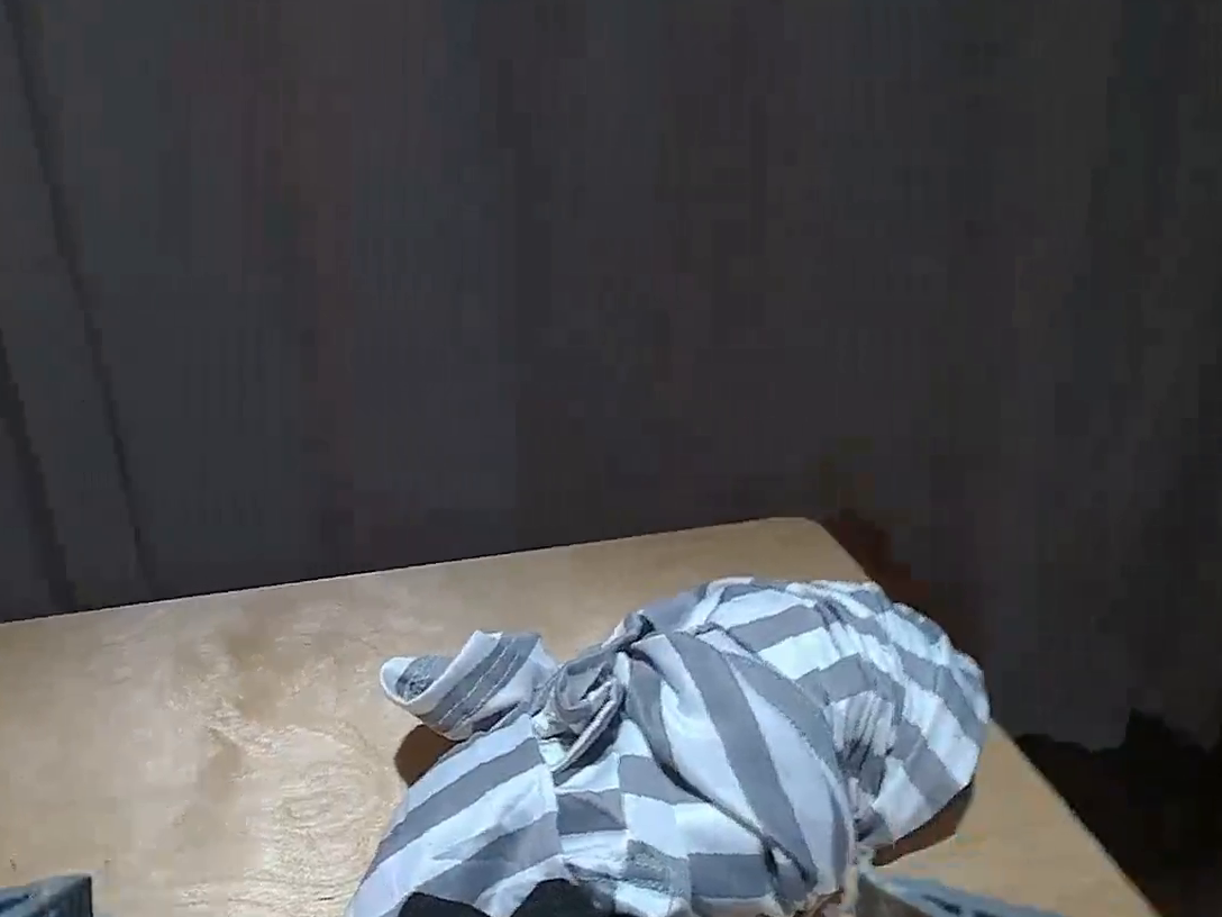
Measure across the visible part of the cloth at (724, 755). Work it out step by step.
Real size ≈ 21.2 cm
Endpoints: (418, 781), (983, 734)
Size in the image = √((983 − 418)² + (781 − 734)²) = 567 px
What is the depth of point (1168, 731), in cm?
155.8
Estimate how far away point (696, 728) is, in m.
0.357
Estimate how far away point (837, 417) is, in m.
1.237
